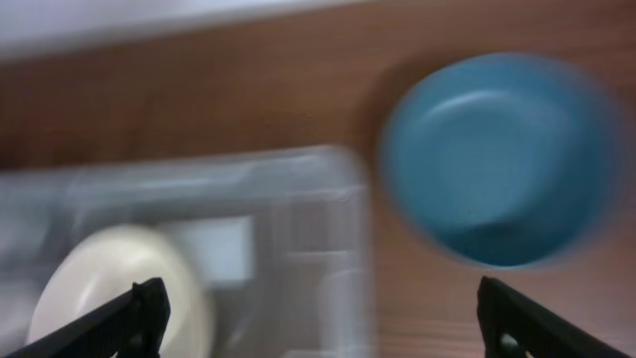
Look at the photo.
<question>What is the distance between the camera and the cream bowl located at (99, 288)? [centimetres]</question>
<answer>38.3 cm</answer>
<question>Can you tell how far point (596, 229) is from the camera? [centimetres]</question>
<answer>31.1 cm</answer>
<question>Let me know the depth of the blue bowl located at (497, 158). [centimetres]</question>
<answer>33.9 cm</answer>
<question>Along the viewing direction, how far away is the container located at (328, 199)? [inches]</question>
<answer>14.4 in</answer>
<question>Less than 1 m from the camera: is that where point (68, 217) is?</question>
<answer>Yes</answer>
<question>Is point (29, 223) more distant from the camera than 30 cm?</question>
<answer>Yes</answer>
